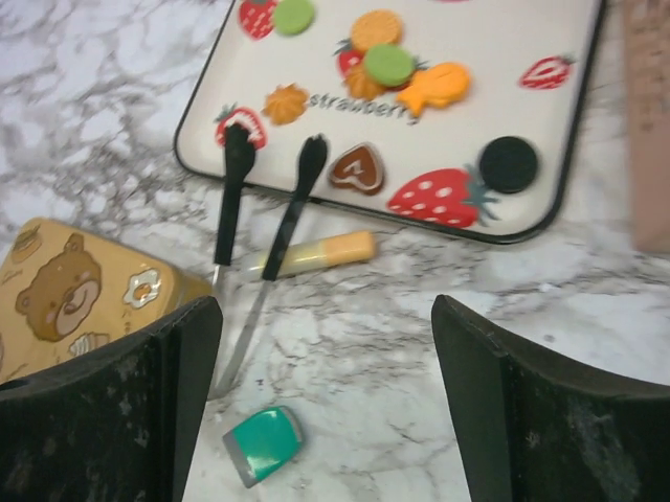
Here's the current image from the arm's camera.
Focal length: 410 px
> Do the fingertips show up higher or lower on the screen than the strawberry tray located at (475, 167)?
Lower
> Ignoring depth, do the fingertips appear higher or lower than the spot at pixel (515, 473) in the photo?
Higher
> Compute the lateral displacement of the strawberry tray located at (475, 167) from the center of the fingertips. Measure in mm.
119 mm right
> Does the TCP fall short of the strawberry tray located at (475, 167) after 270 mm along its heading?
Nope
